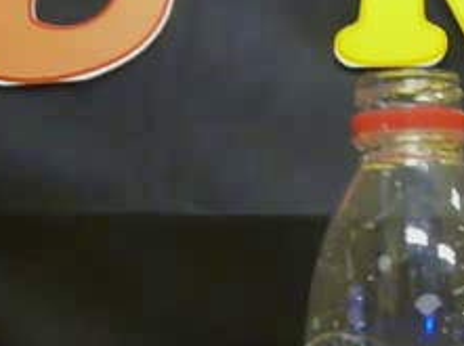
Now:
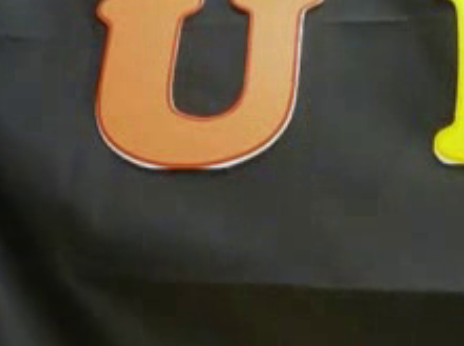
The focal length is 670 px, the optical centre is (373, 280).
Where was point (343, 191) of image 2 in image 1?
[224, 102]
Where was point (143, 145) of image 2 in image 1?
out of view
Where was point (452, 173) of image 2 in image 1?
[356, 77]
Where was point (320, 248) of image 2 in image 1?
[193, 168]
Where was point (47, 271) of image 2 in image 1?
out of view
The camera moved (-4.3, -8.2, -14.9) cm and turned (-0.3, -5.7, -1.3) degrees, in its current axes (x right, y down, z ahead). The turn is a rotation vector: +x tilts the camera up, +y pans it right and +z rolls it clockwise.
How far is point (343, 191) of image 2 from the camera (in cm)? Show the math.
In image 1: (224, 102)
Lens distortion: too large to triangulate
Depth ≈ 75.5 cm
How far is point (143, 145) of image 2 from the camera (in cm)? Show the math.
In image 1: out of view, so can't triangulate
Depth ≈ 76.3 cm
